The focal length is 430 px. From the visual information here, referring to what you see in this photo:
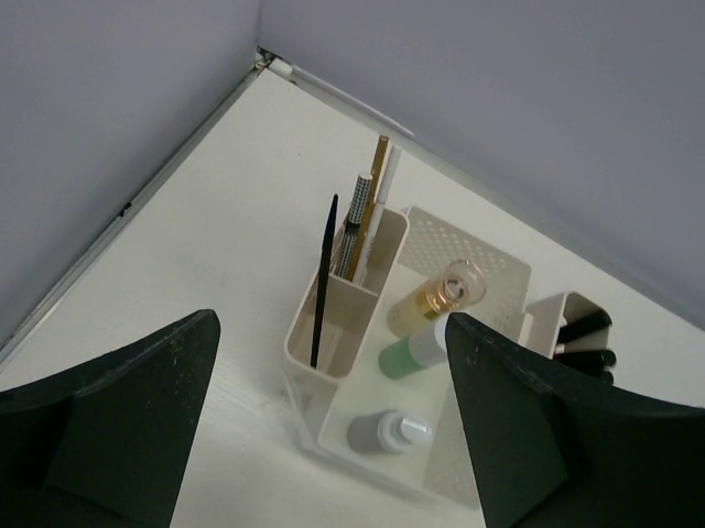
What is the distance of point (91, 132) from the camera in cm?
34.8

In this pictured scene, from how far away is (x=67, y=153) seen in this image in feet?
1.100

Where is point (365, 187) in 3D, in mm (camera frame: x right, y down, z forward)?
(11, -54, 281)

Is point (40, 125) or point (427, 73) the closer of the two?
point (40, 125)

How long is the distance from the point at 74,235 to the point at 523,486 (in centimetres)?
41.5

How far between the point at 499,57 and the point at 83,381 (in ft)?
1.421

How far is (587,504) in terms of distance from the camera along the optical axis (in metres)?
0.067

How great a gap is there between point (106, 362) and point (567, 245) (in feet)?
1.796

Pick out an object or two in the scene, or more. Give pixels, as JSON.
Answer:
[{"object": "box", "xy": [485, 262]}]

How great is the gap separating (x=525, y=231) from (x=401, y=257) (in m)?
0.179

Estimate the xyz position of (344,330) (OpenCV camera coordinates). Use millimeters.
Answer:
(-3, 49, 354)

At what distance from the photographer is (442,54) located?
16.73 inches

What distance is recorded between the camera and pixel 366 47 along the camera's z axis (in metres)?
0.460

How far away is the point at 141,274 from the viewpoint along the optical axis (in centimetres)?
37.6

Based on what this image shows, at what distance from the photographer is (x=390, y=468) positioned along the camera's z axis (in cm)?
36.9

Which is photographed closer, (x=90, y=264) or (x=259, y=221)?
(x=90, y=264)

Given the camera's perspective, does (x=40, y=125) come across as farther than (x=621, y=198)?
No

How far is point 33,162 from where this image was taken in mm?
308
